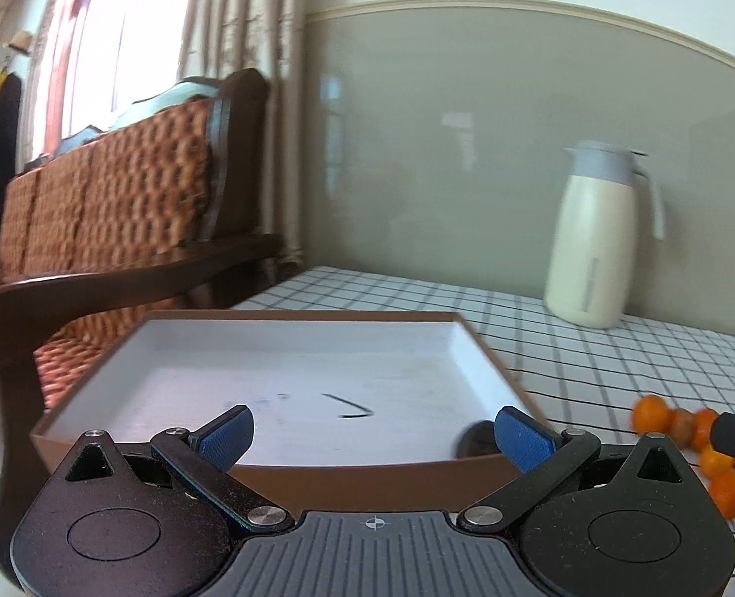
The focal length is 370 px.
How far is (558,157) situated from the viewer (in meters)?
0.541

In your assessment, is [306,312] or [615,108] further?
[615,108]

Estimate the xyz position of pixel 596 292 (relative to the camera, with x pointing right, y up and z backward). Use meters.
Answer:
(0.321, 0.012, -0.449)

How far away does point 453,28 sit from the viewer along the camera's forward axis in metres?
0.540

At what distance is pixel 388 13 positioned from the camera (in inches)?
22.45

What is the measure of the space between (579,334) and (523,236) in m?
0.221

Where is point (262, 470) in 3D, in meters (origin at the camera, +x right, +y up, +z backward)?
(-0.053, -0.084, -0.164)

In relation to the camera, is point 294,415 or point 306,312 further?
point 306,312

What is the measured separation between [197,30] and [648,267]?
3.476ft

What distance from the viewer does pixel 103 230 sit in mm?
675

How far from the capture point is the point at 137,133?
644 millimetres

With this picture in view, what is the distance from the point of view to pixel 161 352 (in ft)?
1.125

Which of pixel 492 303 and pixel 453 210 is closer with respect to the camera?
pixel 492 303

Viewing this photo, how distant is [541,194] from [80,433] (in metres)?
0.691

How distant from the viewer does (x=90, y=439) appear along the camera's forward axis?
0.073 meters

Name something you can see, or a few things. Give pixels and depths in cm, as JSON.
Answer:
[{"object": "white floor", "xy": [296, 368], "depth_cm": 34.1}]

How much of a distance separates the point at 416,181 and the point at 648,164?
433mm

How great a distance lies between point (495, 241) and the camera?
2.042 feet
